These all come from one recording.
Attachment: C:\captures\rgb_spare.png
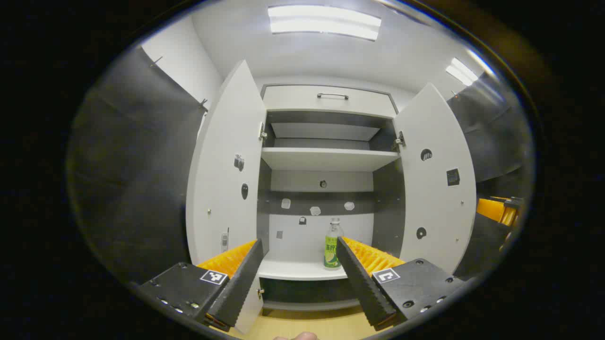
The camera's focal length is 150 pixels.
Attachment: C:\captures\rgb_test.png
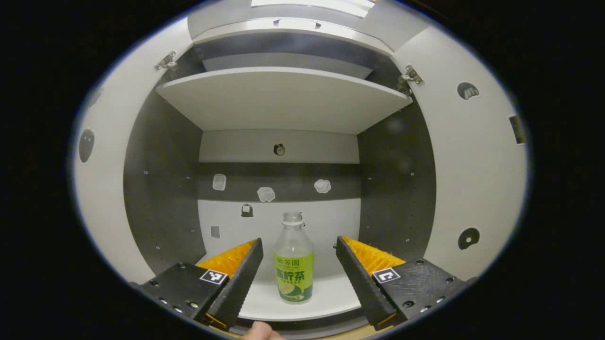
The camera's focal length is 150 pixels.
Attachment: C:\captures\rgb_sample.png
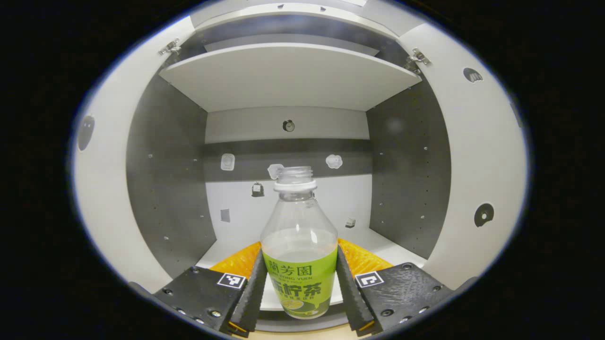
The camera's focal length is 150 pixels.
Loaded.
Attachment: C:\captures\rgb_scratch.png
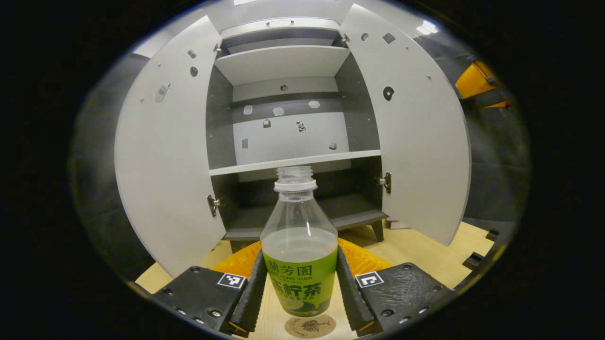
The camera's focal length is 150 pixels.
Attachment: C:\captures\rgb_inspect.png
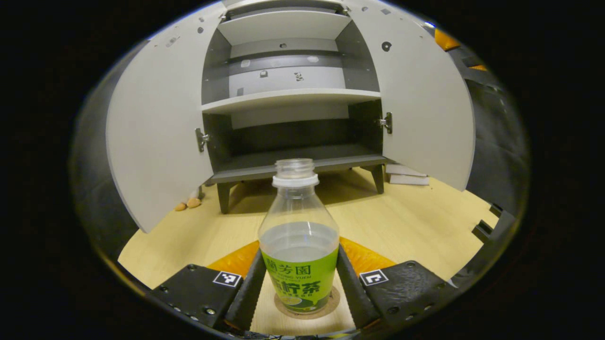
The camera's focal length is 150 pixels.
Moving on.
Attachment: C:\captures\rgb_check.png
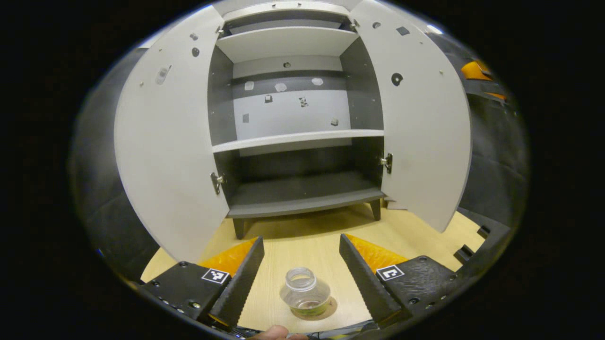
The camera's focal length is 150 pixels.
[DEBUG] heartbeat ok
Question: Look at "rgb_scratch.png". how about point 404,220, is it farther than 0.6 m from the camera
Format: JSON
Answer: {"answer": false}

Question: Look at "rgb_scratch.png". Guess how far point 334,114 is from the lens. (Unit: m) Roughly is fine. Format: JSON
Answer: {"answer_m": 0.60}

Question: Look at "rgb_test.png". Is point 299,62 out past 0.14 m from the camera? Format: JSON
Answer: {"answer": true}

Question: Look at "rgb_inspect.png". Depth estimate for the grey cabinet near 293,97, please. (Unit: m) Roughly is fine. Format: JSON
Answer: {"answer_m": 0.31}

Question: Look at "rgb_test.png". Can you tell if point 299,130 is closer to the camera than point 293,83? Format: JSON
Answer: {"answer": false}

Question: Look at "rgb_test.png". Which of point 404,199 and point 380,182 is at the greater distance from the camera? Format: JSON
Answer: {"answer": "point 380,182"}

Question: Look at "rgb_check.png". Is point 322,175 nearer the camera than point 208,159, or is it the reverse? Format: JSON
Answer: {"answer": "point 208,159"}

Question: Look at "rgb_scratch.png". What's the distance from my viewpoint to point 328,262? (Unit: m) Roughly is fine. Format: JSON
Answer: {"answer_m": 0.09}

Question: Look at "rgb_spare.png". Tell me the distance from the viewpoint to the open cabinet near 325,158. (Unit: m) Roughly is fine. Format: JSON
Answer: {"answer_m": 0.51}

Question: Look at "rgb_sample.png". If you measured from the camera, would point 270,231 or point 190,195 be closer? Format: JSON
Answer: {"answer": "point 270,231"}

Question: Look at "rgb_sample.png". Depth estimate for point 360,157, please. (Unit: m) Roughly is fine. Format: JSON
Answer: {"answer_m": 0.41}

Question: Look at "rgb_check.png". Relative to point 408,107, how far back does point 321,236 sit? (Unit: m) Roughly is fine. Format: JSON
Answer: {"answer_m": 0.18}

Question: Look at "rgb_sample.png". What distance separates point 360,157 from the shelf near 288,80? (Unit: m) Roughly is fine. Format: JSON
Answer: {"answer_m": 0.30}

